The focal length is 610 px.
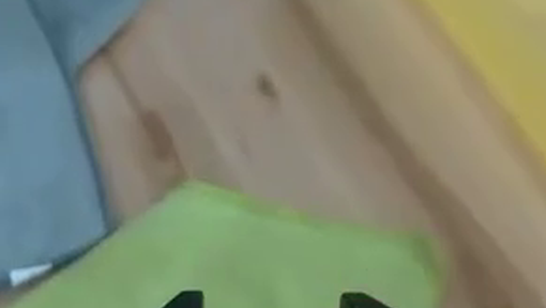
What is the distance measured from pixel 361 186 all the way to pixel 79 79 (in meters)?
0.173

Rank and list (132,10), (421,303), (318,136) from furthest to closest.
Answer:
(132,10), (318,136), (421,303)

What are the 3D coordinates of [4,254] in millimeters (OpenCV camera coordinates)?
(-143, 53, 312)

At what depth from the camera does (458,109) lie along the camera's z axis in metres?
0.339

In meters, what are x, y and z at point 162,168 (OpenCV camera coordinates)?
(-0.061, 0.008, 0.331)

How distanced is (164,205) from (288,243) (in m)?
0.068

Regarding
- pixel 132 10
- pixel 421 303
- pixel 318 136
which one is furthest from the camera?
pixel 132 10

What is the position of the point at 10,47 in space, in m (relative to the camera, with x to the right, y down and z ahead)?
(-0.153, -0.062, 0.353)

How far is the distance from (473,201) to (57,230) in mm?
217

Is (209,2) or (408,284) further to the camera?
(209,2)

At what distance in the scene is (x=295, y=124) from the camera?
0.339 meters

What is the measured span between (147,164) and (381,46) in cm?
14.7

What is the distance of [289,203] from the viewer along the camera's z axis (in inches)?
12.62

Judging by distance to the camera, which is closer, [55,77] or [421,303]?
[421,303]

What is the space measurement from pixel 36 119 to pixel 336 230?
180 millimetres

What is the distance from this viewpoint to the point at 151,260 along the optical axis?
0.309 m

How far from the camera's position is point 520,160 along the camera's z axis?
32.6 cm

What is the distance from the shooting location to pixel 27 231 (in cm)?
31.6

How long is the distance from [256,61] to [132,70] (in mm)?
72

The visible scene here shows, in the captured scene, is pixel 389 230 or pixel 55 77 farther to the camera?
pixel 55 77

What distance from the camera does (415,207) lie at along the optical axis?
318mm

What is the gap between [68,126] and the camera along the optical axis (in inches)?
13.37

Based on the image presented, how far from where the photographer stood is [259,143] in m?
0.335
